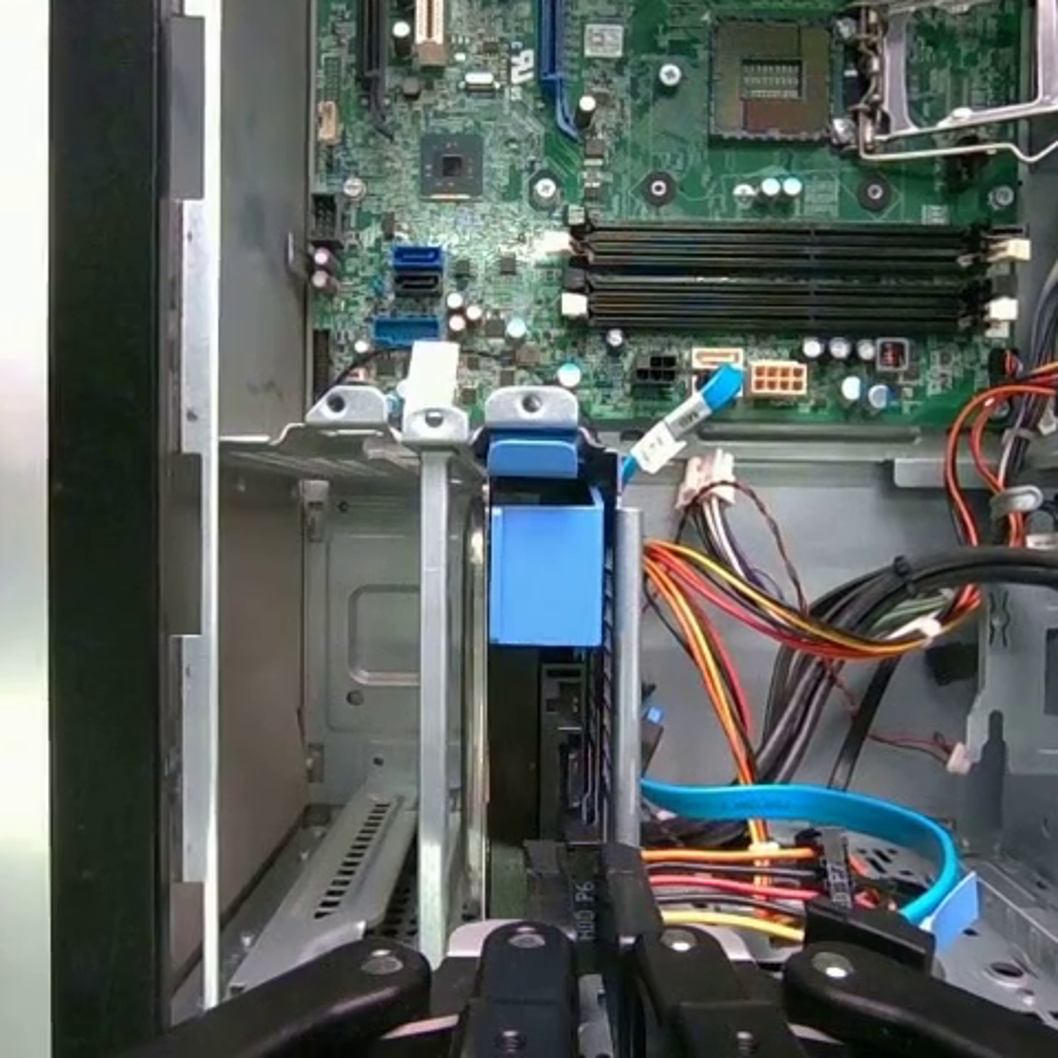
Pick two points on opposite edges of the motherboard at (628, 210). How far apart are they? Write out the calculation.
True size ≈ 24.4 cm
Edges: (312, 207), (1019, 214)
Apparent size = √((1019 - 312)² + (214 - 207)²) = 707 px
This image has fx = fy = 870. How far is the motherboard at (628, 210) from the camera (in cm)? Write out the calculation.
Depth = focal length · true size / apparent size = 870 · 24.4 / 707 = 30.0 cm
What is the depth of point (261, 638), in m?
0.259
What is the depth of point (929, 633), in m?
0.259
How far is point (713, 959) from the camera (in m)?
0.104
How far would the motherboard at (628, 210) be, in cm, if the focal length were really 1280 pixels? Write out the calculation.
Depth = focal length · true size / apparent size = 1280 · 24.4 / 707 = 44.2 cm
